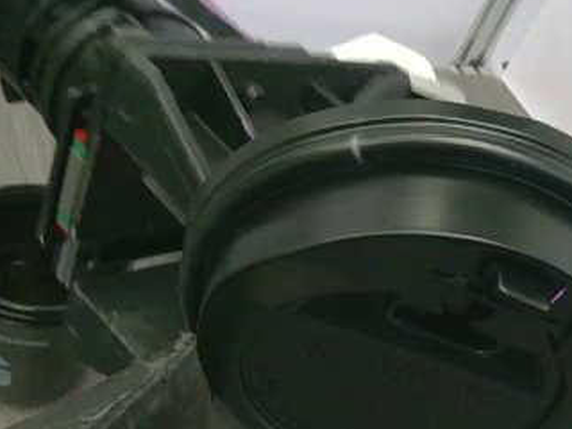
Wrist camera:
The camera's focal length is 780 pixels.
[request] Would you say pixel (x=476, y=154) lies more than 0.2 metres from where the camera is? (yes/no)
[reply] no
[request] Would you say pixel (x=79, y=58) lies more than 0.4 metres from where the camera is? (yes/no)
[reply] no
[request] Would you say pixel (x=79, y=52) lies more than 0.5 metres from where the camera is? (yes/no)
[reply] no
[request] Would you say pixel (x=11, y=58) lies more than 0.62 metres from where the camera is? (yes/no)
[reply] no
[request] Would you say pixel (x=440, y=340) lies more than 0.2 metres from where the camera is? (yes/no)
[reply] no
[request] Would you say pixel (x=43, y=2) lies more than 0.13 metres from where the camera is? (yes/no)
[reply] yes
